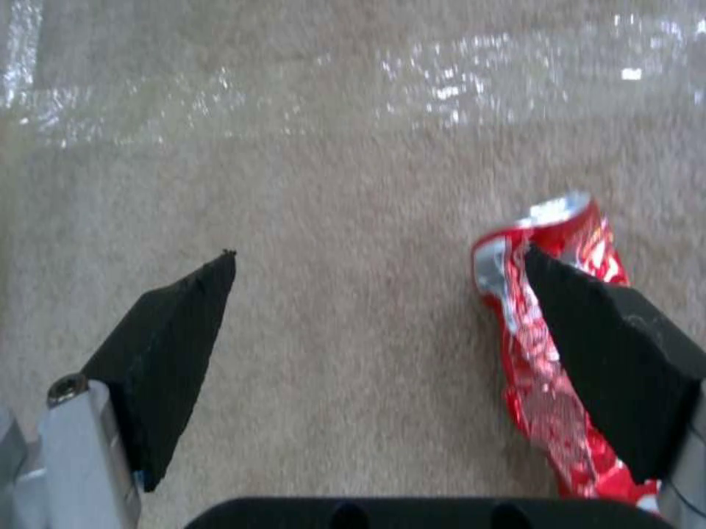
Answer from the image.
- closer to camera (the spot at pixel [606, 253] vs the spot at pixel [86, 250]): the spot at pixel [606, 253]
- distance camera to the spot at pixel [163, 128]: 28.4 centimeters
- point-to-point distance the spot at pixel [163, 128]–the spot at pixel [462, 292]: 24.5 centimeters
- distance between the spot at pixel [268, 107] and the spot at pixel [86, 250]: 17.9 centimeters
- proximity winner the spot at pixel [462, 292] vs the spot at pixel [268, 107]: the spot at pixel [462, 292]
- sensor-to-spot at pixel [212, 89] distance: 27.4 centimeters
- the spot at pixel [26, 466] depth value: 6.6 centimeters
